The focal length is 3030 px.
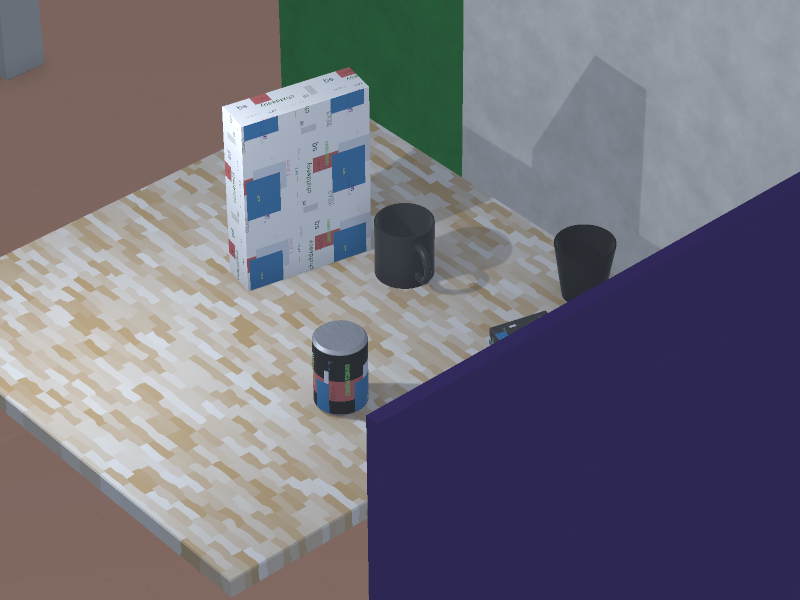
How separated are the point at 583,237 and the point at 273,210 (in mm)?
436

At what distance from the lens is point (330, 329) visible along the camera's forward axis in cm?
402.0

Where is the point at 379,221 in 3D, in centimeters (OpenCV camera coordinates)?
(-2.9, -11.1, 427.4)

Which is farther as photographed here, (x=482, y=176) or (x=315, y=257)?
(x=482, y=176)

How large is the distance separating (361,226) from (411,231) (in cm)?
7.1

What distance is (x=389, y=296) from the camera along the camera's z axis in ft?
13.966

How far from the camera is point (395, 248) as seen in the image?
166.51 inches

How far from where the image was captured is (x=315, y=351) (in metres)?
4.002

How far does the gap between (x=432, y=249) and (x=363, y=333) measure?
28.9 centimetres

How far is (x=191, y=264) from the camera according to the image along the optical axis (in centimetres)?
431.8

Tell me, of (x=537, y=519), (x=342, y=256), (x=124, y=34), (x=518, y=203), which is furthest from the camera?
(x=124, y=34)

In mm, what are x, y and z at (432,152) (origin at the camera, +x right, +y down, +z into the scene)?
(61, -276, 5680)

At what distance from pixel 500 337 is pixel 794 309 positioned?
0.481 meters

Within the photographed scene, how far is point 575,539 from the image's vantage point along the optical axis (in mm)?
3722

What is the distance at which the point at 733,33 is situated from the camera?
14.163 ft

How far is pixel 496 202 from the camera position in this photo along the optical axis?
4434 millimetres

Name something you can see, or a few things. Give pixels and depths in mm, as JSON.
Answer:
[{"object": "can", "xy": [340, 367], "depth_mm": 3995}, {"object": "box", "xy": [297, 178], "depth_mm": 4198}]

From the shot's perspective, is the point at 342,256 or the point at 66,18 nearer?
the point at 342,256
